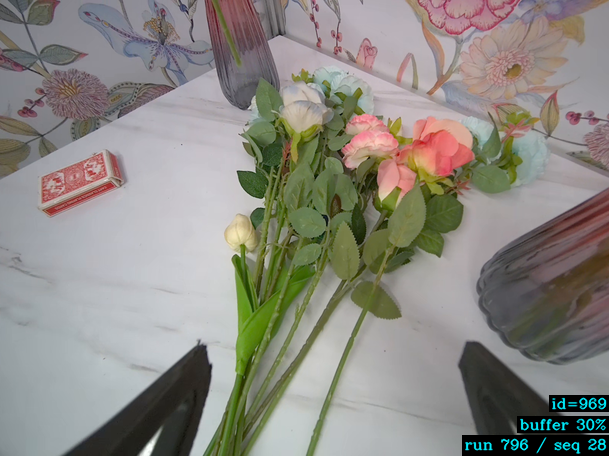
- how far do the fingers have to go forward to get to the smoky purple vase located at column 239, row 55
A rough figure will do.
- About 395 millimeters
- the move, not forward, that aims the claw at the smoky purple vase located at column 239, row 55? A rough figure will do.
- 149 millimeters left and 123 millimeters up
